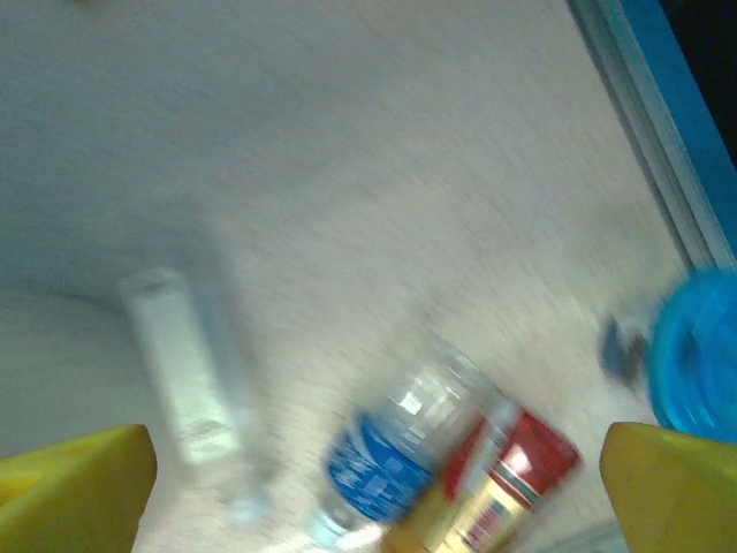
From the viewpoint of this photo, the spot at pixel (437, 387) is 13.4 inches away.
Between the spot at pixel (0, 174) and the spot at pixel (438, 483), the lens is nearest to the spot at pixel (438, 483).
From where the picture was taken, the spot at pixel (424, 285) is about 13.8 inches away.
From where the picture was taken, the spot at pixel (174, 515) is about 13.4 inches away.
